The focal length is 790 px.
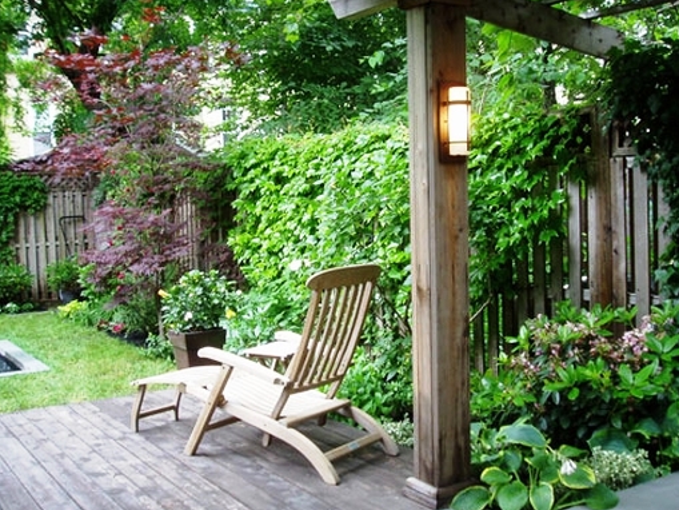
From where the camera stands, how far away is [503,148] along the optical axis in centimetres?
444

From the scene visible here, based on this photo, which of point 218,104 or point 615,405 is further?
point 218,104

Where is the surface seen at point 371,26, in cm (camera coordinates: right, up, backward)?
(49, 349, -1203)

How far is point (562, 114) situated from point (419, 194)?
1379mm

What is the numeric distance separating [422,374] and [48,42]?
479 inches

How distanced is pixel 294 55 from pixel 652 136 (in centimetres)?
857

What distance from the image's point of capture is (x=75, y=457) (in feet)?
13.6

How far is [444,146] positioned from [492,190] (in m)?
1.35

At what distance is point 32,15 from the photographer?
13.5 metres

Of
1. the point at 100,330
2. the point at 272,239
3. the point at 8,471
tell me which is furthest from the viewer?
the point at 100,330

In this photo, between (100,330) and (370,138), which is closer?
(370,138)

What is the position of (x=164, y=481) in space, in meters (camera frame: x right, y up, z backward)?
(-0.83, -1.08, -3.74)

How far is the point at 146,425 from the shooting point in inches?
188

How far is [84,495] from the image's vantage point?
11.7 feet

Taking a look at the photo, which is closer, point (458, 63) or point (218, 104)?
point (458, 63)

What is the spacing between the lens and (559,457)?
3.14m

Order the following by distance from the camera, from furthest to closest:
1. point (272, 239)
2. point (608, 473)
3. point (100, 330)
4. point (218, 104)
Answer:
1. point (218, 104)
2. point (100, 330)
3. point (272, 239)
4. point (608, 473)

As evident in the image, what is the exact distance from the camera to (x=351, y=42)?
1149 centimetres

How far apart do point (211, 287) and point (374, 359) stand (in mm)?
1987

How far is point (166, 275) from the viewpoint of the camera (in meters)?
7.87

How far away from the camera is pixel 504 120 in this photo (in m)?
4.47

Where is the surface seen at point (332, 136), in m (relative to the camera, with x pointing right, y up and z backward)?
(-0.05, 0.91, -6.08)

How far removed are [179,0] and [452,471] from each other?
36.3ft
